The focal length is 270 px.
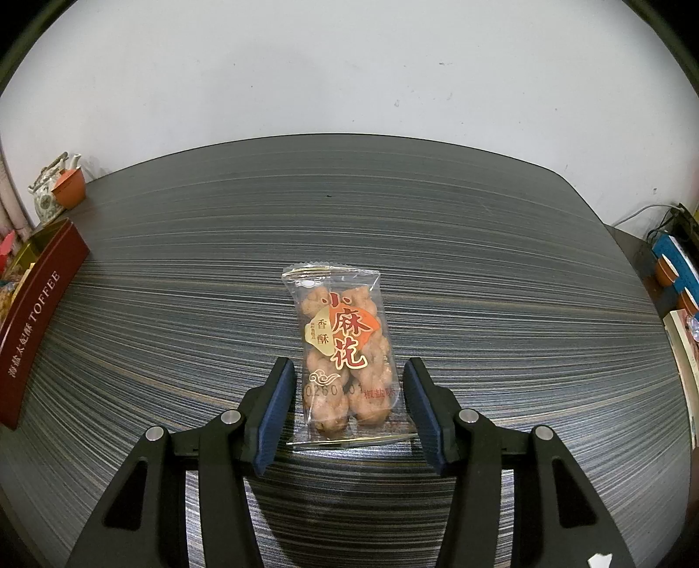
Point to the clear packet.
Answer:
(342, 350)

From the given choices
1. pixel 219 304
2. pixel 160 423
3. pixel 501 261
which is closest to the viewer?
pixel 160 423

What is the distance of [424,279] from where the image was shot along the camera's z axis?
6.80 inches

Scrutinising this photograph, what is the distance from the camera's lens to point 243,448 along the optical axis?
6.6 cm

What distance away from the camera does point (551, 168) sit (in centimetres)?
34.7

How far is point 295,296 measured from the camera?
0.440ft

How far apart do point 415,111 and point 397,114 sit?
28 millimetres

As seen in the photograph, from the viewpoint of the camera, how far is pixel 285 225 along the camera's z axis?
0.209 m

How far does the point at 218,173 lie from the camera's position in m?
0.285

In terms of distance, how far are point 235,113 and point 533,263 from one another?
453mm

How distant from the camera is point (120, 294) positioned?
0.163m

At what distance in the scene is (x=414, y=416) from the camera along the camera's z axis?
9.5cm

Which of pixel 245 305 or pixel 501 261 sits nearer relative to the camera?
pixel 245 305

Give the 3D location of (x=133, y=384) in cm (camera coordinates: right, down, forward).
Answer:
(-13.0, 5.3, 11.9)

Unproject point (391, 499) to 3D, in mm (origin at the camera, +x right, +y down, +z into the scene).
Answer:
(19, 89, 94)

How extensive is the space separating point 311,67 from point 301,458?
43.9 centimetres

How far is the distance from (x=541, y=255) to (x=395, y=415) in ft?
0.640

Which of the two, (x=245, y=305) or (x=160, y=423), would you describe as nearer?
(x=160, y=423)
